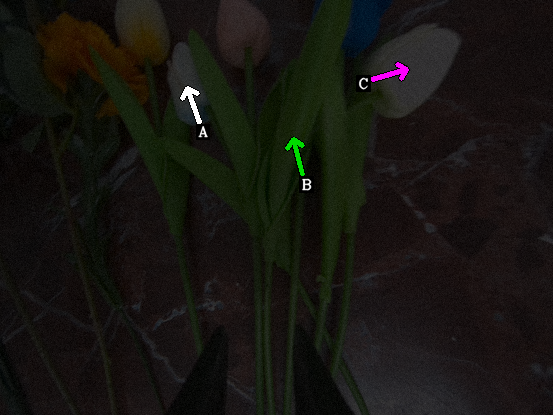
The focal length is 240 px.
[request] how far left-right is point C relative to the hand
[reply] Right 7.7 cm
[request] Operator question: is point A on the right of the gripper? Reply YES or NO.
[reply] NO
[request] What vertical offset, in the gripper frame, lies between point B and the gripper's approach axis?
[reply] Up 6.1 cm
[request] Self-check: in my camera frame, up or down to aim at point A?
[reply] Up
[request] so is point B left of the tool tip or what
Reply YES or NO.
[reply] NO
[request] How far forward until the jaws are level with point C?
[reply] 7.6 cm
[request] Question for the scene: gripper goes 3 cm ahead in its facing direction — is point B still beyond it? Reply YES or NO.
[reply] YES
